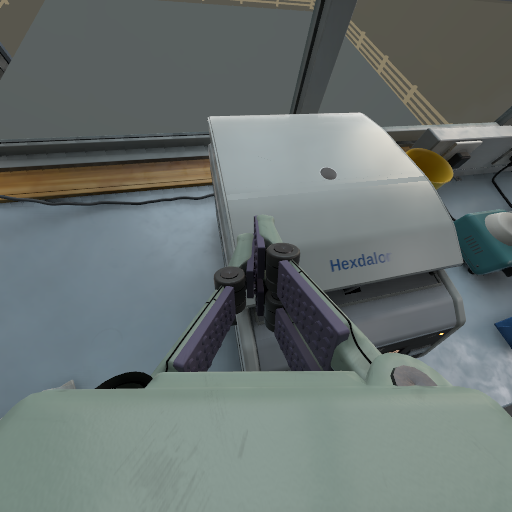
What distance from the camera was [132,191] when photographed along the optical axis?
1.621ft

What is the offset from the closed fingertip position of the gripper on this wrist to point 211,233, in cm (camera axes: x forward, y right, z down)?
(34.0, -10.4, -5.2)

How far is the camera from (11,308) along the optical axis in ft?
1.191

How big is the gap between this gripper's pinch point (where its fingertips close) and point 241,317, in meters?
0.088

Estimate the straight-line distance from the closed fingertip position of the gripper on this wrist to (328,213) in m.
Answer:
0.113

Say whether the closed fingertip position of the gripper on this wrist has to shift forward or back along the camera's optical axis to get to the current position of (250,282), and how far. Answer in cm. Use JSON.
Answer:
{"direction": "back", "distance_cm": 2.9}

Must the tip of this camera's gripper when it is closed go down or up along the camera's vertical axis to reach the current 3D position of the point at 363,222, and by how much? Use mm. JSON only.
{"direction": "up", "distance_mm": 34}

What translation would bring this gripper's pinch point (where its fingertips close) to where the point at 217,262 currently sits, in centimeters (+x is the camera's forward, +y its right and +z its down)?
(31.0, -8.4, 1.5)

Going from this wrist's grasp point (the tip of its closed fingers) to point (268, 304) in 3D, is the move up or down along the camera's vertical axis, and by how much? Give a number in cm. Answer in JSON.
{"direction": "down", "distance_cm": 2.4}

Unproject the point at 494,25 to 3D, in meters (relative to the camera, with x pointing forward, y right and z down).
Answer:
(15.533, 18.536, -17.915)

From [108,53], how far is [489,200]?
15.578ft

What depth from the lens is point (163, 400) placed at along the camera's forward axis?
0.109 ft

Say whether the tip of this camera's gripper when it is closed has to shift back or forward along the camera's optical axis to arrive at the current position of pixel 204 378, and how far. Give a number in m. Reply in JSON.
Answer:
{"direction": "back", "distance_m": 0.089}

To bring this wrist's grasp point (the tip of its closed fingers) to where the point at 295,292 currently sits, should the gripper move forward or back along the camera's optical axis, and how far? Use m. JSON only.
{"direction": "back", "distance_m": 0.060}

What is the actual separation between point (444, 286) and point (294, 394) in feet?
0.949

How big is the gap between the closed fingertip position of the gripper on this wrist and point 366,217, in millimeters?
145

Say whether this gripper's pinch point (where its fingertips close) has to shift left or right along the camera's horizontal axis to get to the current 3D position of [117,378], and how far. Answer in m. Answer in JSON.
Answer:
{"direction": "left", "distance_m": 0.034}

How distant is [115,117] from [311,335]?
3.361 metres

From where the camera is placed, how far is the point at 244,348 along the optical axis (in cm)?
18.3

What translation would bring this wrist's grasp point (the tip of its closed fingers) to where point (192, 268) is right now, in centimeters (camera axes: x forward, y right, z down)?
(29.8, -13.6, 2.7)
